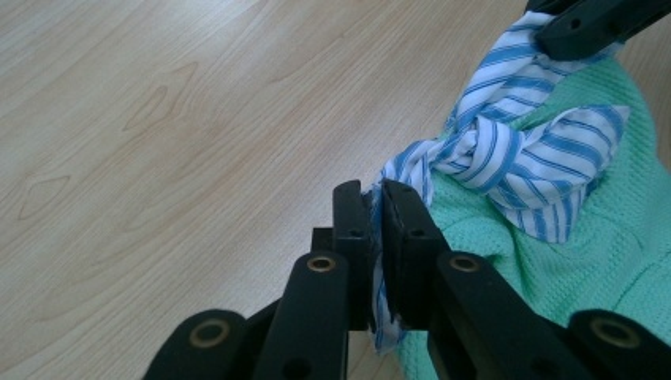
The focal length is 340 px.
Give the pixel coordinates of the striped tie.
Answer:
[508, 154]

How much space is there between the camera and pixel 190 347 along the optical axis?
54 mm

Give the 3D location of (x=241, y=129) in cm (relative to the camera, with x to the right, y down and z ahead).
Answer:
(-5.5, -3.6, 20.0)

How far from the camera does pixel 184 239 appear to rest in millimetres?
176

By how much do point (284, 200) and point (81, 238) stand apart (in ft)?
0.35

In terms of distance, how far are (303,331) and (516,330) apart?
3.3 cm

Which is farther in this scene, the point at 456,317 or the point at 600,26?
the point at 600,26

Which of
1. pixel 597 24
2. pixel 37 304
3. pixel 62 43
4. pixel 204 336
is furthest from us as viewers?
pixel 62 43

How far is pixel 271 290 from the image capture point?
16.6 cm

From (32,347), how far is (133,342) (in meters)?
0.05

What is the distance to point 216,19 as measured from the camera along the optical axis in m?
0.23

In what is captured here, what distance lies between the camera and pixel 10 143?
0.20m

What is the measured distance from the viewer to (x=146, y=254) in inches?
6.80

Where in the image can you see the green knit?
[602, 262]

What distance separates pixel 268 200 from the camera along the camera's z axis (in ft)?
0.60

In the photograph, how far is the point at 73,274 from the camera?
0.17m

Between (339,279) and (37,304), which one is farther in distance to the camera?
(37,304)

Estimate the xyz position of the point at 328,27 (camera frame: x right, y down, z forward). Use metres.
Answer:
(-0.005, -0.109, 0.230)

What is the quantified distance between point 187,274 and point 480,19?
24.2 cm
